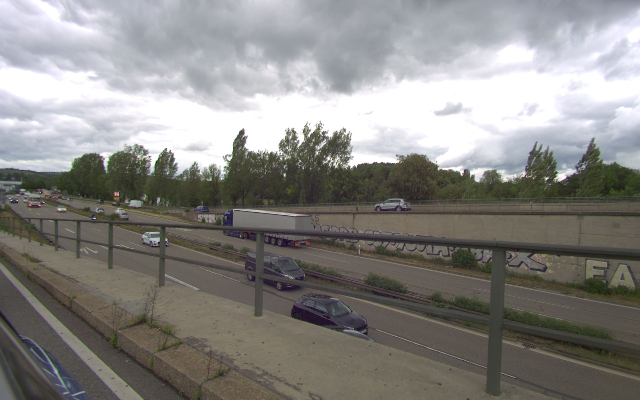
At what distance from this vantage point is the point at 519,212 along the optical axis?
95.4 ft

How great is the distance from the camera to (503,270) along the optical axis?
2980 cm

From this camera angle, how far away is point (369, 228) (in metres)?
39.4

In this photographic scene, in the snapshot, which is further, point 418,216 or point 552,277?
point 418,216

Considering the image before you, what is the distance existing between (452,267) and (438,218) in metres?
4.85

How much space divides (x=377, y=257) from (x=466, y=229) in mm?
9534

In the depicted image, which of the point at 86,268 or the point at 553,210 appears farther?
the point at 553,210

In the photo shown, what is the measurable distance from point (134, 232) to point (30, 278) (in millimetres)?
48415

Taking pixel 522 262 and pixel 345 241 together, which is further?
pixel 345 241

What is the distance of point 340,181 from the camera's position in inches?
2215

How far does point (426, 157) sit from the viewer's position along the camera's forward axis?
46.4m

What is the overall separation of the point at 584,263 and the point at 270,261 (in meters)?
24.6

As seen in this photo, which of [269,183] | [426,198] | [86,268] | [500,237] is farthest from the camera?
[269,183]

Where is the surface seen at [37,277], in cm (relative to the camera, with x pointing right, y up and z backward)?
(-539, -149, -646)

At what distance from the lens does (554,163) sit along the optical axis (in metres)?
41.1

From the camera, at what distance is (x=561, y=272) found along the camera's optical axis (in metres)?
27.1

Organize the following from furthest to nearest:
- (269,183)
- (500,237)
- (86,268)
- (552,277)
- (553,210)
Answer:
(269,183), (553,210), (500,237), (552,277), (86,268)

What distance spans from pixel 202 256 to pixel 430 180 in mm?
30385

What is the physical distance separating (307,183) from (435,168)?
27.0m

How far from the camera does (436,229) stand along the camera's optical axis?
34.0 metres

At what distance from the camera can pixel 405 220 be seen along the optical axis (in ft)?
119

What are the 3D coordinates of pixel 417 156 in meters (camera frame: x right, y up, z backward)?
(14.51, 5.78, -47.08)

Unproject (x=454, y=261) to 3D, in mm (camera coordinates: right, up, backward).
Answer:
(13491, -5899, -32106)
